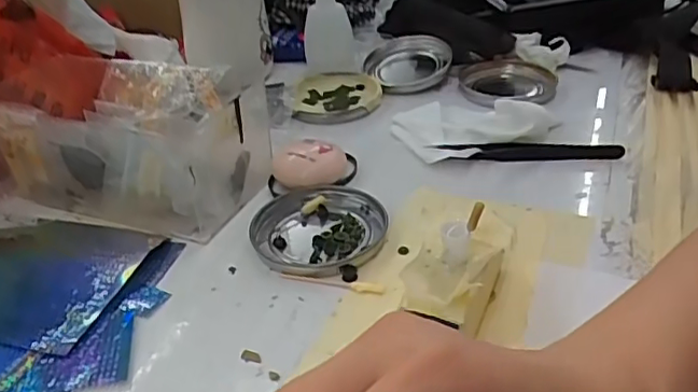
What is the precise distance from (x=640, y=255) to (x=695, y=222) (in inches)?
2.09

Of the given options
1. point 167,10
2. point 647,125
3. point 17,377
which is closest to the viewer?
point 17,377

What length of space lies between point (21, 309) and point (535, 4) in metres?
0.49

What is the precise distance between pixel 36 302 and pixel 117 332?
0.06 meters

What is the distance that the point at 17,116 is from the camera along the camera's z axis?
0.38m

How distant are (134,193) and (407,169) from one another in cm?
18.5

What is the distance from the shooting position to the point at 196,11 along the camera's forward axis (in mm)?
523

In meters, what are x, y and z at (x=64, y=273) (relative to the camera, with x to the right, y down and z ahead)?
(-0.161, 0.044, 0.359)

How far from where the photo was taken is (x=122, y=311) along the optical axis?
0.33 metres

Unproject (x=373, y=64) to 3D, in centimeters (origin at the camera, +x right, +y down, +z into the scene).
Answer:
(2.2, -12.0, 57.8)

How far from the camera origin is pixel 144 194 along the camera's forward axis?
37.6cm

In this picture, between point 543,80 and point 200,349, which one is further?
point 543,80

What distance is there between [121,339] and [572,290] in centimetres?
22.8

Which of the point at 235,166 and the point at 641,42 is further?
the point at 641,42

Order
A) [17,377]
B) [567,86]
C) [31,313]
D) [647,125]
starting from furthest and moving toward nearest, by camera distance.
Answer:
[567,86] > [647,125] > [31,313] > [17,377]

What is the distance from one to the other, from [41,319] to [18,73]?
0.19 meters

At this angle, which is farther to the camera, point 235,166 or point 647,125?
point 647,125

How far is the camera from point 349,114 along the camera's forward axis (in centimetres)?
50.3

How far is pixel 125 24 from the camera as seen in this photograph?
2.080 ft

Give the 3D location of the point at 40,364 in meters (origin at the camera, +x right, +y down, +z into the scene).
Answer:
(-0.147, 0.080, 0.303)

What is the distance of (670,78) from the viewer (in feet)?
1.70

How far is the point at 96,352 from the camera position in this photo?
0.31 metres

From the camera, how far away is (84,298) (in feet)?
1.10
